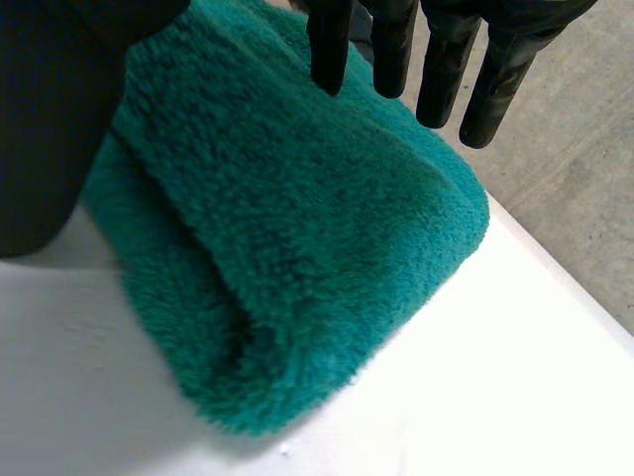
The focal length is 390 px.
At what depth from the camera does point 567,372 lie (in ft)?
0.801

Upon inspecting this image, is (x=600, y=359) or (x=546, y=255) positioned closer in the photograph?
(x=600, y=359)

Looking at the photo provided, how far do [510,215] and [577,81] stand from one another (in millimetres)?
218

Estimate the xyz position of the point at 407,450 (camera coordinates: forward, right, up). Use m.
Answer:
(0.119, 0.029, -0.066)

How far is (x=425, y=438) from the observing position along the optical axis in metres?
0.127

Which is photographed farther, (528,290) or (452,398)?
(528,290)

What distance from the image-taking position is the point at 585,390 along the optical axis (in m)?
0.244

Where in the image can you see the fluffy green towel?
(298,249)

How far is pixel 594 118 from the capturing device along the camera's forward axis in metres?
0.564

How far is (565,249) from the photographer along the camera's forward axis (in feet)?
1.915

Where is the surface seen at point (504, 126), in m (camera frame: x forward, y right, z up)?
(0.643, 0.317, 0.179)

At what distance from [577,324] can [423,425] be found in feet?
0.996

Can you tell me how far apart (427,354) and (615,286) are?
537 mm

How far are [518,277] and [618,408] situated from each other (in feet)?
0.384

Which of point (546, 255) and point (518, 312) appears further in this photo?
point (546, 255)

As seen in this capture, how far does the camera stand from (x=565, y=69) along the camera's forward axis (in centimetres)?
58.9

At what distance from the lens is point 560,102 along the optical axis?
0.593m

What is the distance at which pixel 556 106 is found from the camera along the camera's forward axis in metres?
0.596
